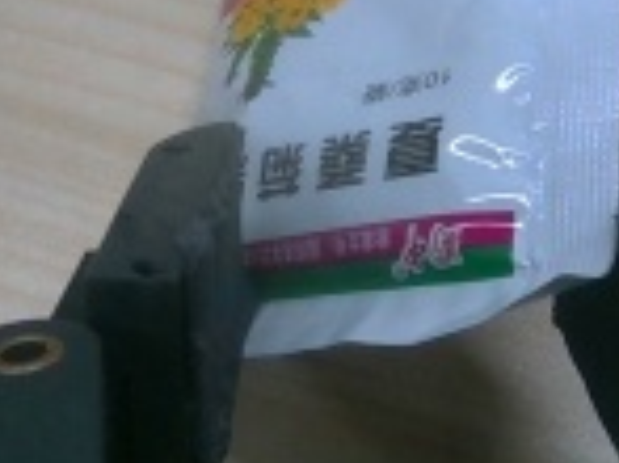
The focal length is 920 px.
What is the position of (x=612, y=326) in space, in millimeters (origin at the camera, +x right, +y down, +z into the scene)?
(28, 9, 85)

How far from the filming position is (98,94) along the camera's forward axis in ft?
0.474

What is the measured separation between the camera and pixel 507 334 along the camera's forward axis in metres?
0.127

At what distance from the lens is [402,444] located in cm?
12.0

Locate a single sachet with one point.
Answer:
[418, 107]

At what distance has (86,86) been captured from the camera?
14.5cm

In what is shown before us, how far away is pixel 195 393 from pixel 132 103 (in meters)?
0.078

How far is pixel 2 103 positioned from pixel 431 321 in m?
0.090

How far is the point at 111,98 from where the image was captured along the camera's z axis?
14.4cm

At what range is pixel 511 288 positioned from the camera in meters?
0.078

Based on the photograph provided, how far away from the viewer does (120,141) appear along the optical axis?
0.140 m

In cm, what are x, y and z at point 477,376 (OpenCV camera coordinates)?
(2.3, 1.9, 12.4)

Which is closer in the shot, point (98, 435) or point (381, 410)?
point (98, 435)

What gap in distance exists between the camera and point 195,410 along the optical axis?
7.6cm

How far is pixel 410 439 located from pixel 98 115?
0.068m
